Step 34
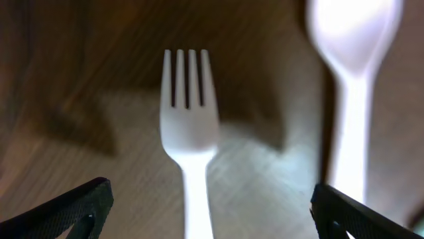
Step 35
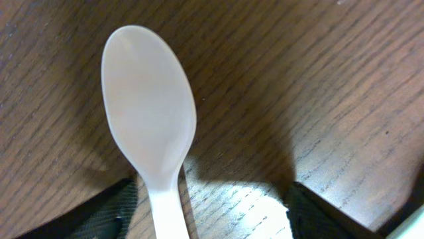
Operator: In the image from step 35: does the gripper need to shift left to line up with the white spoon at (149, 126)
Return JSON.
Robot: {"answer": true}
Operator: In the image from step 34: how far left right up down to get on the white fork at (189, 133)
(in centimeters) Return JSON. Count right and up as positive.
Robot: {"right_cm": -0.9, "up_cm": 2.6}
